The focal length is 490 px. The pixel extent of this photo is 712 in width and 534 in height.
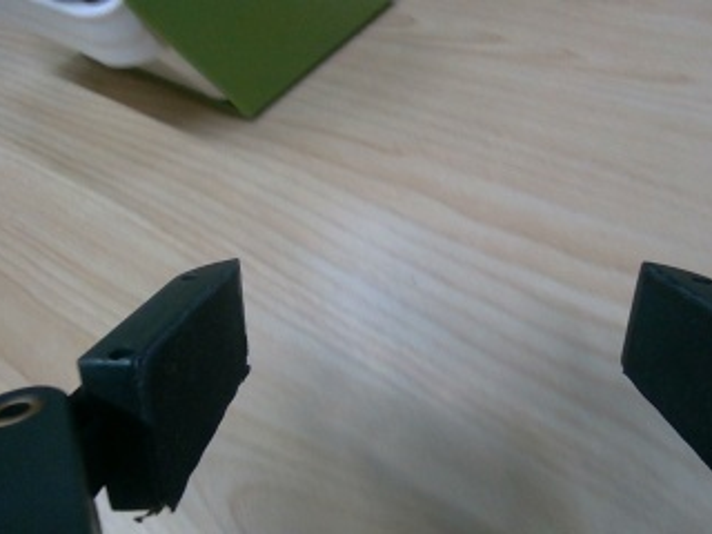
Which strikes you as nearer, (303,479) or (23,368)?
(303,479)

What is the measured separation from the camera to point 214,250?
17.5 centimetres

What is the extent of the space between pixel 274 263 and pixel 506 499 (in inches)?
3.98

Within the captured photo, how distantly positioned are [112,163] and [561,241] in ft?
0.606

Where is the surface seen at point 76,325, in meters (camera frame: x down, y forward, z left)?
(0.019, 0.164, 0.091)

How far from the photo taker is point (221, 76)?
0.188 metres

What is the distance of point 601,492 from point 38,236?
0.207 m

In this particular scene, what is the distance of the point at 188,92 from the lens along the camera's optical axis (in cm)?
23.8

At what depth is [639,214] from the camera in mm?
158

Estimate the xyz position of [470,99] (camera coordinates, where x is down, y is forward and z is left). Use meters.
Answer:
(-0.073, 0.207, -0.050)

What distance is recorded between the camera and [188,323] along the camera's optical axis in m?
0.072

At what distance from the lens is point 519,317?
0.142 m

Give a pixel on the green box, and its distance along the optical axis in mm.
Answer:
(250, 38), 192 mm

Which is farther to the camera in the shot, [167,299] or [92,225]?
[92,225]

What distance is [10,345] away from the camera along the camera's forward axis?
0.163 m

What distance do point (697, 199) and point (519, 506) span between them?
0.121 meters

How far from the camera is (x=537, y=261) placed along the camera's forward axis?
0.501ft

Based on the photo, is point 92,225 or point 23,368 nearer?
point 23,368
